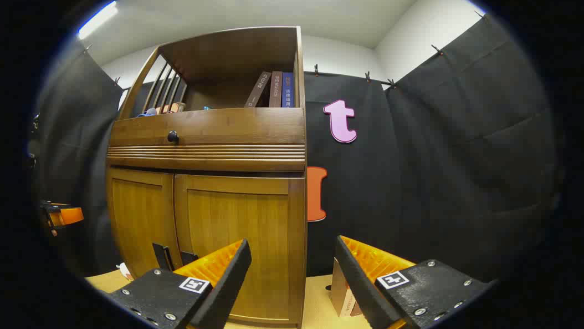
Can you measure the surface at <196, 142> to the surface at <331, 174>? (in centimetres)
roughly 74.5 cm
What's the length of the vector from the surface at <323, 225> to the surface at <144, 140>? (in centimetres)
roughly 90.1 cm
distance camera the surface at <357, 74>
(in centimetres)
roughly 115.3 cm
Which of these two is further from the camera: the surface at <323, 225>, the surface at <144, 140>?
the surface at <323, 225>
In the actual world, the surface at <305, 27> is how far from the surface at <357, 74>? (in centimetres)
roughly 155.9 cm
